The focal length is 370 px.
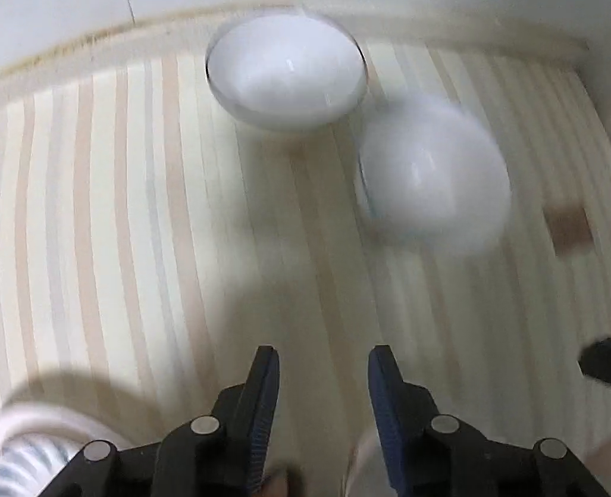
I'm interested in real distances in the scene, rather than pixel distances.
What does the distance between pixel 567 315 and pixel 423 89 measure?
0.267m

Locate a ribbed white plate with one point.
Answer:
(21, 469)

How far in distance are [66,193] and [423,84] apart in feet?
1.114

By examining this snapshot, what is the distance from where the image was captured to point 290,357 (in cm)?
25.6

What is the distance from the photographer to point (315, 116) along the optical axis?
0.237 metres

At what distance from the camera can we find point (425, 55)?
13.09 inches

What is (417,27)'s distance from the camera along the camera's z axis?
309mm

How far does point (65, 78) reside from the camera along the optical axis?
264 millimetres

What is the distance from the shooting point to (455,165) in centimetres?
27.4

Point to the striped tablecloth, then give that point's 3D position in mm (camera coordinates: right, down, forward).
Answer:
(93, 225), at (-168, -19, 255)

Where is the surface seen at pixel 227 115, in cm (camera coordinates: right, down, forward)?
(-6.6, -11.1, 28.8)

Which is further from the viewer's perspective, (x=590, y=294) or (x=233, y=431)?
(x=590, y=294)

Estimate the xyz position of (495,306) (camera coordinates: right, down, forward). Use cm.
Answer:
(16.4, 5.0, 28.5)

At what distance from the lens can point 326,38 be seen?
25.8cm

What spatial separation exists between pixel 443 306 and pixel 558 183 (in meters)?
0.208

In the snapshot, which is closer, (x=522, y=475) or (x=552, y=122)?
(x=522, y=475)

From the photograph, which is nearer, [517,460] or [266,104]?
[517,460]

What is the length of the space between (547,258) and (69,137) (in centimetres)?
45.9

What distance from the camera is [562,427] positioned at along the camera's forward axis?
270mm
